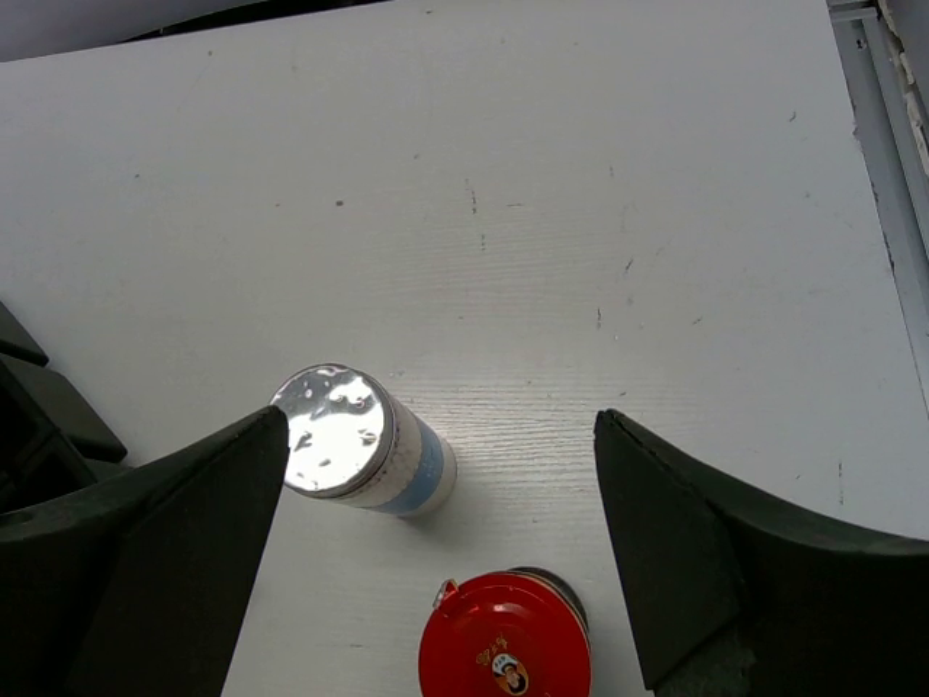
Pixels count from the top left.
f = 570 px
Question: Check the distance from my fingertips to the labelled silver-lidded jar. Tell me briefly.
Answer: It's 3.8 inches.

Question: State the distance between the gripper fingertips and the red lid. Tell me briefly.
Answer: Close to 4.3 inches.

